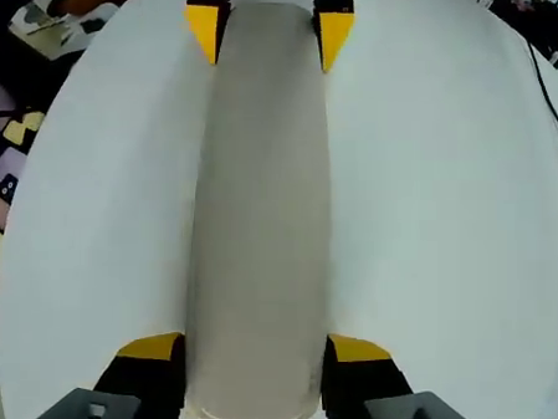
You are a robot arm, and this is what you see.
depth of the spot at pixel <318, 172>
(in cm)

11 cm

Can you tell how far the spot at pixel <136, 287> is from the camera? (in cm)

12 cm

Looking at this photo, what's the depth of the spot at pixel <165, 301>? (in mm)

122 mm

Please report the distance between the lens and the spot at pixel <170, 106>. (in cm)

15 cm

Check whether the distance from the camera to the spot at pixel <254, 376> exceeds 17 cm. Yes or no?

No

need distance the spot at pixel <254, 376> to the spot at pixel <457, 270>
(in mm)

135 mm

